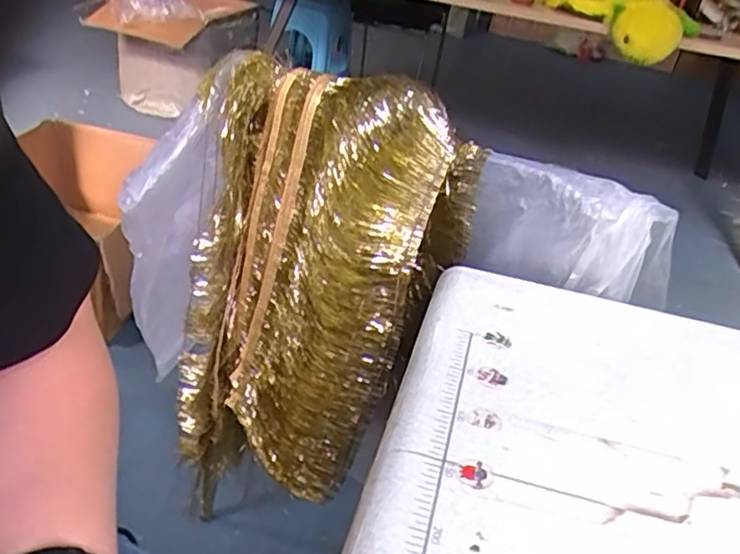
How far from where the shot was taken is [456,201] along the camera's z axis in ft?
2.029

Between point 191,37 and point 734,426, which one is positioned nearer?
point 734,426

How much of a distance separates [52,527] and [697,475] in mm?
384

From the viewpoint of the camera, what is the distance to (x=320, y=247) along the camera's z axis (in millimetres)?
632

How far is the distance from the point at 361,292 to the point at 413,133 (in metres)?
0.159

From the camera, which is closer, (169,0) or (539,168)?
(539,168)

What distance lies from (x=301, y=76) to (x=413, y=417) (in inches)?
14.56

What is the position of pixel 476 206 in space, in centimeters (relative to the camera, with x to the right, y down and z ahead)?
(10.1, -6.7, 62.1)

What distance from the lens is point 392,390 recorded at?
798 mm

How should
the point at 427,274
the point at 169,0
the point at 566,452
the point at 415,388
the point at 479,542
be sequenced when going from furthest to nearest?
the point at 169,0, the point at 427,274, the point at 415,388, the point at 566,452, the point at 479,542

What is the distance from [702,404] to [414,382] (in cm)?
21.7

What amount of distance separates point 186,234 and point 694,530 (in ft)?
2.072

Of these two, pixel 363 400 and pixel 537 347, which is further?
pixel 363 400

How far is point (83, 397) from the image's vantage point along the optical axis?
355 mm

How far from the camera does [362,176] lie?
1.936 feet

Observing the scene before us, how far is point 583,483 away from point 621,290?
23.3 centimetres

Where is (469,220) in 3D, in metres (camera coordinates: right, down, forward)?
(0.095, -0.054, 0.627)

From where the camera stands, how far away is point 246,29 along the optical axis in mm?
2759

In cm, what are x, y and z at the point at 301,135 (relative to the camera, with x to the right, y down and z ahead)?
(-6.6, -13.6, 63.1)

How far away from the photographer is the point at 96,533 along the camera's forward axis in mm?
316

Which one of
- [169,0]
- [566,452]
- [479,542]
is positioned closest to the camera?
[479,542]

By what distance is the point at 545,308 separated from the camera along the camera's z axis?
1.905 feet

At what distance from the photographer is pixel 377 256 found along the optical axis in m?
0.621
